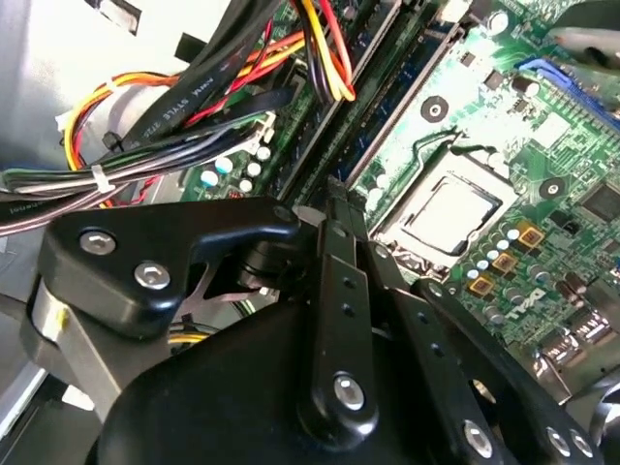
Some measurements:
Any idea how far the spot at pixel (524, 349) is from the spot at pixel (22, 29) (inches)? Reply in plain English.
Taking depth into account, the spot at pixel (524, 349) and the spot at pixel (22, 29) are 12.6 inches apart.
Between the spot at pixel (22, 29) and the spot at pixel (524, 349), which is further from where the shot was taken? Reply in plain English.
Given the spot at pixel (524, 349) and the spot at pixel (22, 29), the farther one from the lens is the spot at pixel (524, 349).
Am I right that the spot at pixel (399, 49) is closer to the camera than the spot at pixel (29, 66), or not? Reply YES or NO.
YES
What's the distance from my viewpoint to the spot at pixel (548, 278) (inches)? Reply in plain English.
From where the picture was taken, the spot at pixel (548, 278) is about 8.4 inches away.
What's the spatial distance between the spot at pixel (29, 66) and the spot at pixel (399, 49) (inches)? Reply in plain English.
The spot at pixel (29, 66) and the spot at pixel (399, 49) sit about 6.5 inches from each other.
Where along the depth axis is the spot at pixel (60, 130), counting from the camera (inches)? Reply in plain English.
In this image, the depth of the spot at pixel (60, 130) is roughly 6.9 inches.
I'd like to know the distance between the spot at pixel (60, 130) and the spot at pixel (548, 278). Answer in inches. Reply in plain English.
Taking depth into account, the spot at pixel (60, 130) and the spot at pixel (548, 278) are 10.3 inches apart.
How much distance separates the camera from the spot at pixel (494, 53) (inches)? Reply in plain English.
The camera sees the spot at pixel (494, 53) at a depth of 6.0 inches.
